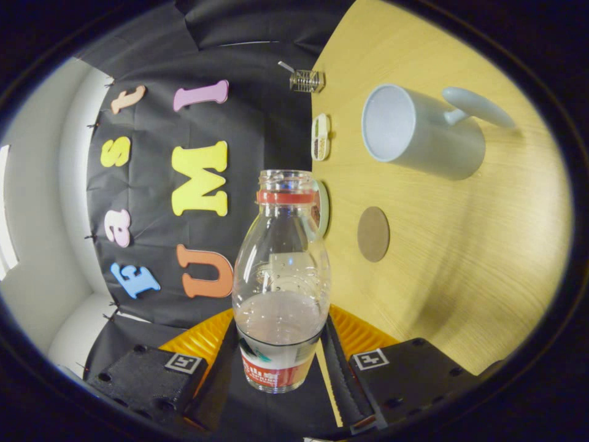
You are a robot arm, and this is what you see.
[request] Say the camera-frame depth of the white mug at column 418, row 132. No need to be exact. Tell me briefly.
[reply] 10 cm, roughly.
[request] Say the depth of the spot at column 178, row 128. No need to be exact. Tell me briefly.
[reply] 72 cm, roughly.
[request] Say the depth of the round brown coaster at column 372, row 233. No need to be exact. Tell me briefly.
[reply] 34 cm, roughly.
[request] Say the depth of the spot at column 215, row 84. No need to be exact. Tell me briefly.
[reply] 68 cm, roughly.
